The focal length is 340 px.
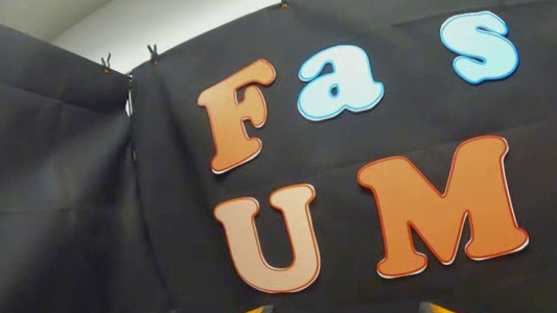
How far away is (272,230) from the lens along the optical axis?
2.834 feet

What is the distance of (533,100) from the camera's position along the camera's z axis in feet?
1.984

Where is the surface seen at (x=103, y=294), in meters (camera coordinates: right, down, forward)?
(-0.517, 0.423, 0.780)

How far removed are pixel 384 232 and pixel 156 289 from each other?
750 millimetres

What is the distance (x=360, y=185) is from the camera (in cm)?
76.2

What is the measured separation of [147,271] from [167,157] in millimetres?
434

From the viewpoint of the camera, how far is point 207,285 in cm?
94.5

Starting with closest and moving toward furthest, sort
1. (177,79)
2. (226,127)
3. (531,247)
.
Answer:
(531,247) → (226,127) → (177,79)

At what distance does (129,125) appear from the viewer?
1205 millimetres

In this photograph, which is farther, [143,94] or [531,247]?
[143,94]

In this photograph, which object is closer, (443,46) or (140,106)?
(443,46)

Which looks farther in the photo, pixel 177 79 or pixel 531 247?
pixel 177 79

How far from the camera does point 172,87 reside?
117.2cm

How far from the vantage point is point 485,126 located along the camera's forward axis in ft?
2.130

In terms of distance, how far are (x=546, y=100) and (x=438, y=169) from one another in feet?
1.111

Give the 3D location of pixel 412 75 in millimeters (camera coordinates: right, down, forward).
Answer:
(324, -235, 762)

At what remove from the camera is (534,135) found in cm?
59.0

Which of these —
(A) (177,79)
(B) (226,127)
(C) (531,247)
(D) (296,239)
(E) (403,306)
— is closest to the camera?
(C) (531,247)

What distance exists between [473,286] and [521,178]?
298mm

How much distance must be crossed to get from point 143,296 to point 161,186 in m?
0.418

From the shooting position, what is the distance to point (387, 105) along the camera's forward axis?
77.4 cm

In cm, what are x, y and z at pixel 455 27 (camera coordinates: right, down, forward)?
(44.8, -40.2, 73.7)

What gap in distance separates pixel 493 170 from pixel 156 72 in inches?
48.12
